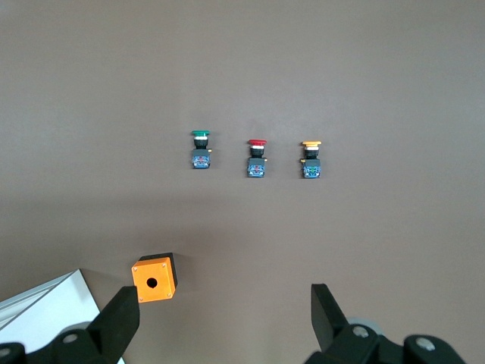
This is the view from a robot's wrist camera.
Q: Tell me the width of the orange box at pixel (154, 272) in the real world.
A: 0.083 m.
Q: What distance is the orange box at pixel (154, 272) from the camera at?
A: 0.595 m.
